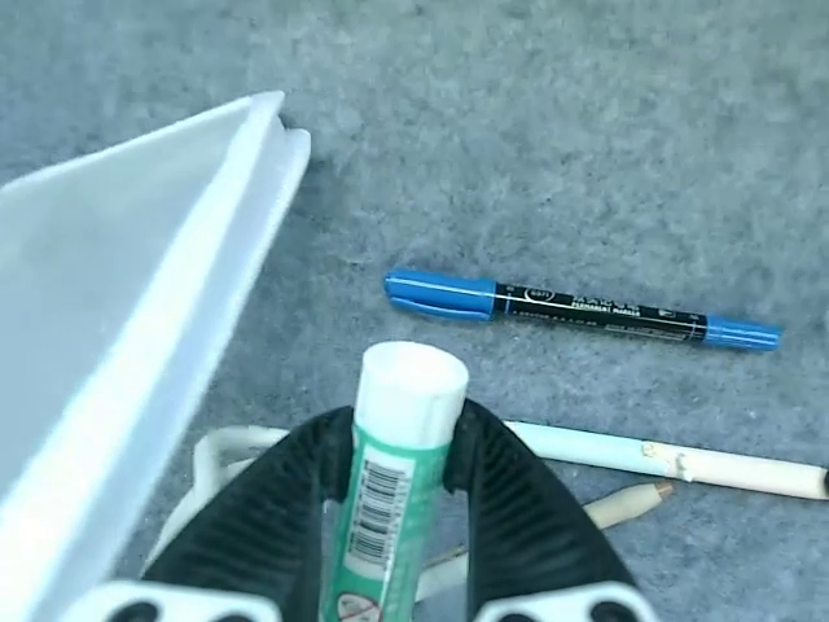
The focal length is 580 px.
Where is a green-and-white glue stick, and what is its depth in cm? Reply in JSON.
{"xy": [389, 507], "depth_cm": 11.9}
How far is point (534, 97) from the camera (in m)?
0.20
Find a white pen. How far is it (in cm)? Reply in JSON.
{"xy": [648, 458], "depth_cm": 21.3}
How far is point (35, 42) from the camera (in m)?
0.21
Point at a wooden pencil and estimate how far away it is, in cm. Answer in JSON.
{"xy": [622, 504], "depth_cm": 22.1}
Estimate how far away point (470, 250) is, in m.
0.21
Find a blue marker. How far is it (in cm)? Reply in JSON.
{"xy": [583, 309], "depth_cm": 20.4}
